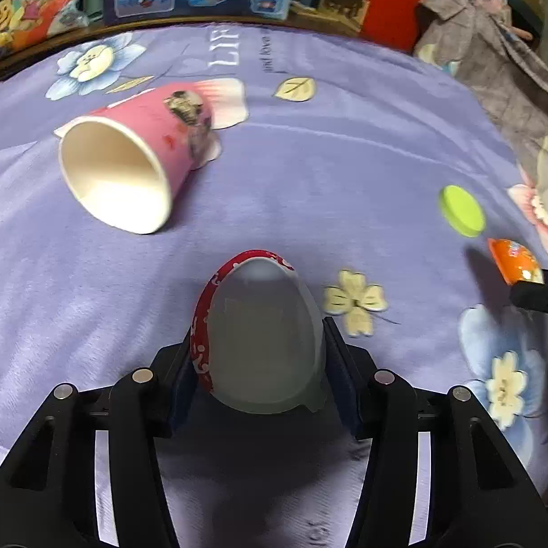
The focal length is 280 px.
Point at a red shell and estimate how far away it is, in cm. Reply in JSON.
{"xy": [256, 333], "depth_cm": 10.4}
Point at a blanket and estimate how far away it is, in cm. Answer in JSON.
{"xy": [315, 180], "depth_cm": 19.7}
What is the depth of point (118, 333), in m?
0.120
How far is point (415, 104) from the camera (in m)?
0.308
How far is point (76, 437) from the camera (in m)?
0.049
